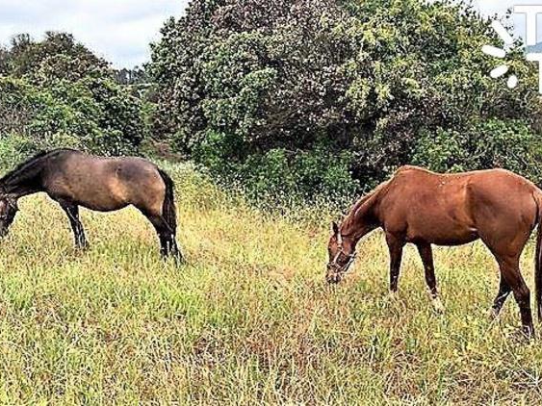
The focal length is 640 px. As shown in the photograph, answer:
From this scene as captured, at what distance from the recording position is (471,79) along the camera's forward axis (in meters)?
9.76

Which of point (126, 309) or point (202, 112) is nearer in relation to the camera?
point (126, 309)

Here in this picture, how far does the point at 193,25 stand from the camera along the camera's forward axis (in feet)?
44.4

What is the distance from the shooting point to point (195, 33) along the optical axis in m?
13.0

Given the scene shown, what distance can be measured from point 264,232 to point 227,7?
20.1 ft

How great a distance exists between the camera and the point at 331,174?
31.7 ft

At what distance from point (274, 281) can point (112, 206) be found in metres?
1.80

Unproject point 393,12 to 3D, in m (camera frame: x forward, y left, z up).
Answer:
(10.20, -1.95, 3.05)

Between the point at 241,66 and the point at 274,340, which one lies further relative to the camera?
the point at 241,66

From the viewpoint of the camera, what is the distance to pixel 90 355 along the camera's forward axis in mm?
3550

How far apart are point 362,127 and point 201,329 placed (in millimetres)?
6560

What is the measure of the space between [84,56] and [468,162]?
16082mm

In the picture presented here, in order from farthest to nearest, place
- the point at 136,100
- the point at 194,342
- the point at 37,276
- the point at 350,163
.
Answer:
1. the point at 136,100
2. the point at 350,163
3. the point at 37,276
4. the point at 194,342

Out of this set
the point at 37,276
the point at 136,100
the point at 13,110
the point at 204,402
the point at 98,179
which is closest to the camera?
the point at 204,402

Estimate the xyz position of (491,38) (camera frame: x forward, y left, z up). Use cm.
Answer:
(1113, -386, 289)

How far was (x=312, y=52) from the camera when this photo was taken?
9939 millimetres

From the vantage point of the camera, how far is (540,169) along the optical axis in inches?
396

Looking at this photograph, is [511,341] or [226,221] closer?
[511,341]

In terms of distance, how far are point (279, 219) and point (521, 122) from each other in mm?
4536

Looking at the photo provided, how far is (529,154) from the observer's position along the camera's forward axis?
10079 mm

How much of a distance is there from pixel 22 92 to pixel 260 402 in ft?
42.4

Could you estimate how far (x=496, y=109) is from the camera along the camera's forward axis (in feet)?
33.7

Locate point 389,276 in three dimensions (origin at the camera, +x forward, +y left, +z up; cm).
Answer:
(548, -102, -63)
